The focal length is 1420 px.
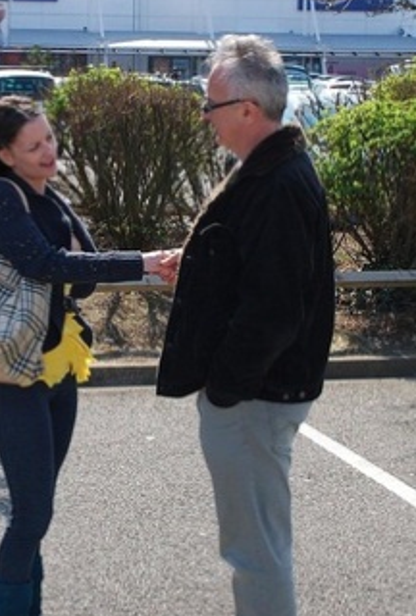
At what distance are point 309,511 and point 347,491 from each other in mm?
392

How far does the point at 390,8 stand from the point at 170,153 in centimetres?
213

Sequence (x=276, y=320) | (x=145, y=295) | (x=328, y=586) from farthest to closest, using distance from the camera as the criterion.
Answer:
(x=145, y=295) > (x=328, y=586) > (x=276, y=320)

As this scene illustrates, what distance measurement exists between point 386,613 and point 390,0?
710cm

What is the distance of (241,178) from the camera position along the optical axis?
13.1 ft

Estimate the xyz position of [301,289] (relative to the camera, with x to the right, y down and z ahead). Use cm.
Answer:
(26, -5, 394)

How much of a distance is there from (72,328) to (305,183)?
0.87m

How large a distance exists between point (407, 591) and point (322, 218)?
1.98 metres

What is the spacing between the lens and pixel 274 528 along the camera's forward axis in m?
4.14

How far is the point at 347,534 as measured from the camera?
6.14 m

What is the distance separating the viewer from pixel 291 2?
54050mm

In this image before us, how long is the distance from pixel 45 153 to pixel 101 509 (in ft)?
8.41

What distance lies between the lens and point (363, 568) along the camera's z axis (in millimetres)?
5705

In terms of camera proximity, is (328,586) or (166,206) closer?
(328,586)

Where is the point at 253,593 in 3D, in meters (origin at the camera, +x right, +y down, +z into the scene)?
(0.13, 0.83, 4.16)

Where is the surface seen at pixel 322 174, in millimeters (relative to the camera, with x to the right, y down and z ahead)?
(886, -1038, 11040)

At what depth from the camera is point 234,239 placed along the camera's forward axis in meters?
3.97

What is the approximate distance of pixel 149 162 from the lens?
11580mm

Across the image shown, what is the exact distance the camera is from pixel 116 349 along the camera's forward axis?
9624 millimetres

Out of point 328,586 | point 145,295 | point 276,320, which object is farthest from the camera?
point 145,295

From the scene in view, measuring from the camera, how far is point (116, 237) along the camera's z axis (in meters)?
11.8

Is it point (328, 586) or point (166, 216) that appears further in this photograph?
point (166, 216)

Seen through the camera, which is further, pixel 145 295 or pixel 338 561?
pixel 145 295
